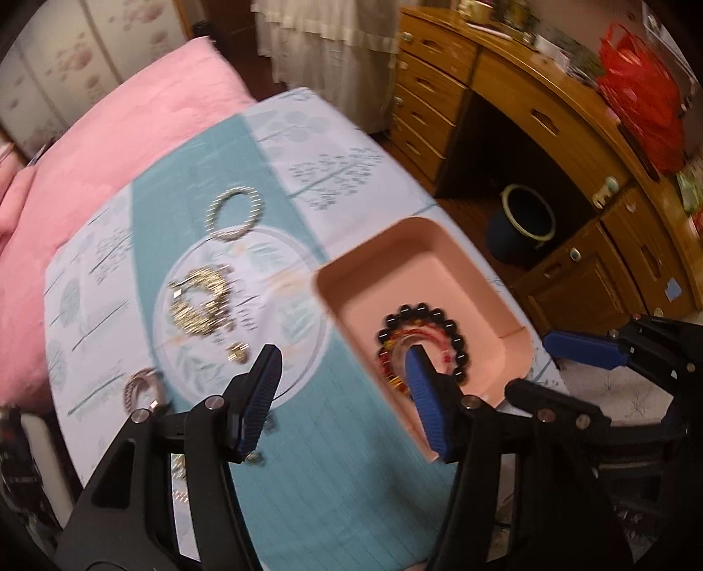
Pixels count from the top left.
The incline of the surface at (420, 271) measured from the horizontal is 2°.
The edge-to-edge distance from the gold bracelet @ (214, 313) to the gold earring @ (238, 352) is 0.8 in.
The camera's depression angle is 70°.
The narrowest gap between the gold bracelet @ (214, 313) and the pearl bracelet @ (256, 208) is 1.5 in.
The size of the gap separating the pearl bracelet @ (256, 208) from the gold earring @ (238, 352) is 4.7 in.
